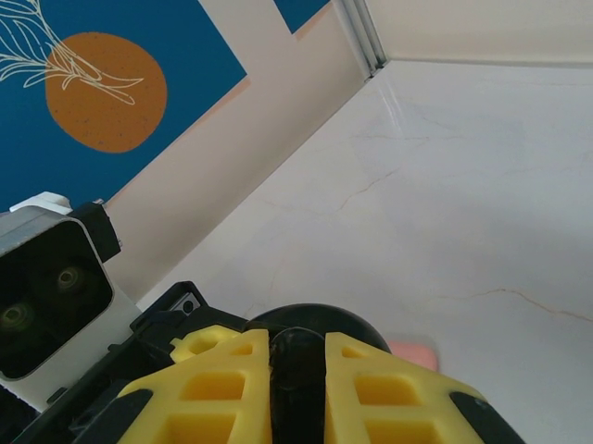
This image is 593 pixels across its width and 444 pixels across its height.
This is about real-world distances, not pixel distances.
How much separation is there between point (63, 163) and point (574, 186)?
2.014ft

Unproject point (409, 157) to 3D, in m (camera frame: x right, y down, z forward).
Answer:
(0.150, -0.084, 0.476)

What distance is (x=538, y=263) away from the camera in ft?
1.026

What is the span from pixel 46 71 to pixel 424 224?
1.649 feet

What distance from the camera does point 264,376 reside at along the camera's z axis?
6.8cm

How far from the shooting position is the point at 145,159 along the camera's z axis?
566mm

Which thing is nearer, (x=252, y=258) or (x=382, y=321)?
(x=382, y=321)

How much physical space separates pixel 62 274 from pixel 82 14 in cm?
46.6

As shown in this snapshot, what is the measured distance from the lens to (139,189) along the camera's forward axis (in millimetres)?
578

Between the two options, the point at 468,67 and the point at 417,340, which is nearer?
the point at 417,340

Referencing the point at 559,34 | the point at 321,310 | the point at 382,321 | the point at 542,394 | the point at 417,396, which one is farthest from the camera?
the point at 559,34

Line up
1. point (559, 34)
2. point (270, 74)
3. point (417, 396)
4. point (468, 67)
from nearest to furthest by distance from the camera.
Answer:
point (417, 396) → point (559, 34) → point (468, 67) → point (270, 74)

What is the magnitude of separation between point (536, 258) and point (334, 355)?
12.34 inches

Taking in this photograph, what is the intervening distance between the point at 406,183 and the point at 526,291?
0.621 feet

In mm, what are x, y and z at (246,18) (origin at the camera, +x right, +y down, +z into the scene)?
(-77, -321, 569)

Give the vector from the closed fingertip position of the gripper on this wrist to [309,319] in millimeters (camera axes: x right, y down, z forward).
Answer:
(3, -5, 14)

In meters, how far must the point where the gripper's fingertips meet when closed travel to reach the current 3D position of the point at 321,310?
0.019

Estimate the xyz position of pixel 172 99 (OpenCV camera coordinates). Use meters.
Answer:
(-0.187, -0.188, 0.556)

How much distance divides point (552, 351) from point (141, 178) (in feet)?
1.824

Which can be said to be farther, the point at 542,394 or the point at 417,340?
the point at 417,340

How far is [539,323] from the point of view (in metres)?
0.284

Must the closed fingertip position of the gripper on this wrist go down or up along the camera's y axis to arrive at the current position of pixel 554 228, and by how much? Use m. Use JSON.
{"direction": "up", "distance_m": 0.028}

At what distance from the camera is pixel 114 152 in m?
0.538

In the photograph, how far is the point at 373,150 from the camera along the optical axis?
20.51 inches

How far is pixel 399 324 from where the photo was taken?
1.115 feet

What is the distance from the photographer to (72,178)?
1.708 feet

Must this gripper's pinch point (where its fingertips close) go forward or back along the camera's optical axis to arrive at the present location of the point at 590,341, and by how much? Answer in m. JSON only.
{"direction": "forward", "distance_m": 0.167}
